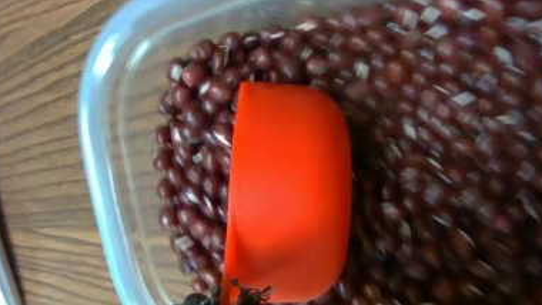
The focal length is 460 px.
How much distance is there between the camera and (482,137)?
11.7 cm

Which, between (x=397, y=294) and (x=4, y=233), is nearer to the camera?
(x=397, y=294)

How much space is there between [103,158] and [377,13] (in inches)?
3.41

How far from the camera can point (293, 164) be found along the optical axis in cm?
11.2

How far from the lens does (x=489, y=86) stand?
0.378 ft

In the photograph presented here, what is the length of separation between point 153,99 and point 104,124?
0.018m

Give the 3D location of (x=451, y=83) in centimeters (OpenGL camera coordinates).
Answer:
(4.4, 1.7, -11.8)

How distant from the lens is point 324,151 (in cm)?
11.5

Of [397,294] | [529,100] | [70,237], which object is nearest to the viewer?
[529,100]

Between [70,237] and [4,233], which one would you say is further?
[4,233]

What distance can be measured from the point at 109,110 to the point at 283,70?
0.052 meters

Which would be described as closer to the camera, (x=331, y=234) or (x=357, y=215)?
(x=331, y=234)

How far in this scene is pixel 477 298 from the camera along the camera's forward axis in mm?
125

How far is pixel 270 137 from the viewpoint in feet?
0.373

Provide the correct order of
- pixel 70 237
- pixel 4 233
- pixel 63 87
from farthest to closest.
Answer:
pixel 4 233 > pixel 70 237 > pixel 63 87

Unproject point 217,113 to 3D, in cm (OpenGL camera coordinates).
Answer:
(-1.7, 1.2, -14.1)

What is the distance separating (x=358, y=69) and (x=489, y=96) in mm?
33

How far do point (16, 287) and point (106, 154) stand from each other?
219mm

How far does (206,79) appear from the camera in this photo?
141 mm

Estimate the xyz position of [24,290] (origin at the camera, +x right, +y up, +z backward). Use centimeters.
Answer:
(-16.4, -9.2, -29.5)

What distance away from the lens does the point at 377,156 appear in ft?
0.430

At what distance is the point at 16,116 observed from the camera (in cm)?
26.3

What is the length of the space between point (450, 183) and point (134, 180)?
0.090 metres
